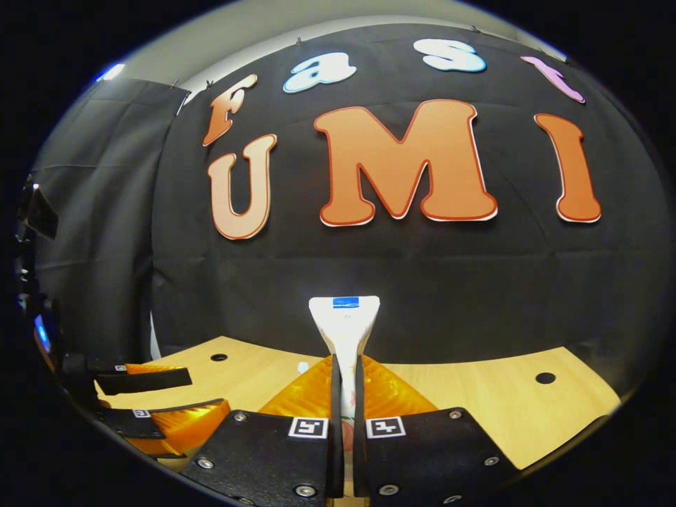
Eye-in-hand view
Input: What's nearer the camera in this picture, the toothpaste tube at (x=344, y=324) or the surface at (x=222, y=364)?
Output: The toothpaste tube at (x=344, y=324)
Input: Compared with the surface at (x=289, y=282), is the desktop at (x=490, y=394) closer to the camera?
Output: Yes
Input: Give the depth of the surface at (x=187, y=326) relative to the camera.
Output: Approximately 65.0 centimeters
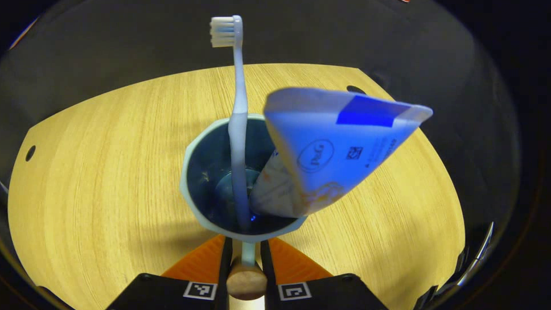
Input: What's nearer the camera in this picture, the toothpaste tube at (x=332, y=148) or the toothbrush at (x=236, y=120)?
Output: The toothpaste tube
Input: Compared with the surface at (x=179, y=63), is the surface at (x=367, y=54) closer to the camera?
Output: No
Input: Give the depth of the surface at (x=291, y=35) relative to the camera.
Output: Approximately 32.2 centimeters
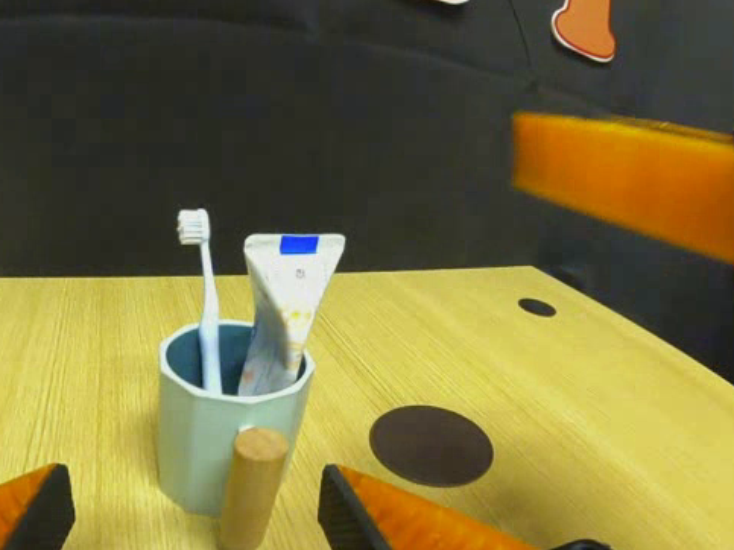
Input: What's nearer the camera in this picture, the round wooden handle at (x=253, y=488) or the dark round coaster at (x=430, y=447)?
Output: The round wooden handle
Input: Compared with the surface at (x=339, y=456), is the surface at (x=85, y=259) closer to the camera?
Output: No
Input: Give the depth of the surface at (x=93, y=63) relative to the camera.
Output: Approximately 37.7 centimeters
